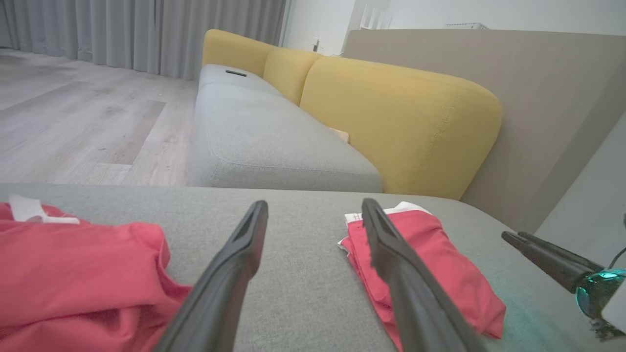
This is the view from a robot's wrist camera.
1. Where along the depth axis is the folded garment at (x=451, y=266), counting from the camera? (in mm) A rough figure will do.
271
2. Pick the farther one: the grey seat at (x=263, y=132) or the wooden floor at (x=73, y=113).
wooden floor
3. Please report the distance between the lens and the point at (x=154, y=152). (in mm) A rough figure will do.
1195
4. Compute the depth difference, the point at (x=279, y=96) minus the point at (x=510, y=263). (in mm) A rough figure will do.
1199
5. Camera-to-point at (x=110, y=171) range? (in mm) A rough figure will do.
959
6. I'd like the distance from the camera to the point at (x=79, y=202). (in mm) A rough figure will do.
280
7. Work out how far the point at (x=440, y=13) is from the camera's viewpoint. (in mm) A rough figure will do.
1352
